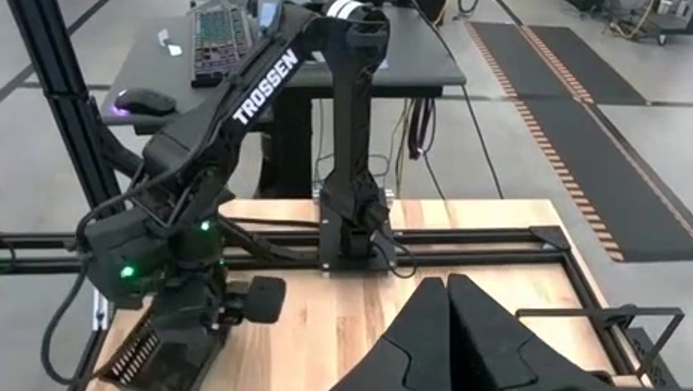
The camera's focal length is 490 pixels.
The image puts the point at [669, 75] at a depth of 3.72 m.
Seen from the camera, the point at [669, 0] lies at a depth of 4.57 m.
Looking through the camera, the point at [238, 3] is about 1.59 m away.
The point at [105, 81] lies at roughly 3.37 m from the camera.
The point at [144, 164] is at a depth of 0.50 m.
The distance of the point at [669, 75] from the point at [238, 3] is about 3.68 m.
